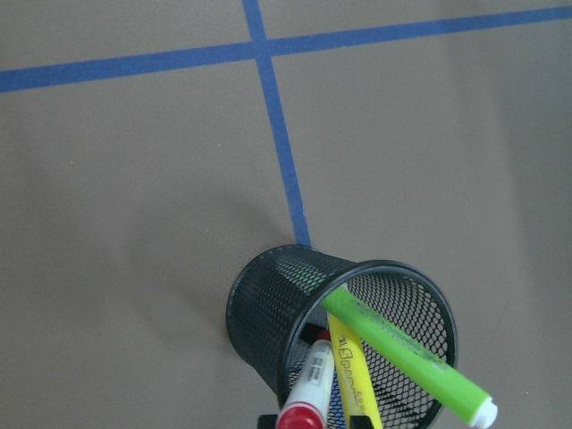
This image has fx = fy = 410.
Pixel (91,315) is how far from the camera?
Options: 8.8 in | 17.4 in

8.8 in

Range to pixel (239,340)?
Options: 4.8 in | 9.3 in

9.3 in

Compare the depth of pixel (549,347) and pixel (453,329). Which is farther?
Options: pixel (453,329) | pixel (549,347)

pixel (549,347)

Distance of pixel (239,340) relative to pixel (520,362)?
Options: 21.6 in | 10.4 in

10.4 in

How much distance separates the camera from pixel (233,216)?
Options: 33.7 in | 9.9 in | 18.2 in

9.9 in

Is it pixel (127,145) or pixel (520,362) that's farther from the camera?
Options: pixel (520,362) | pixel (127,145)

pixel (520,362)

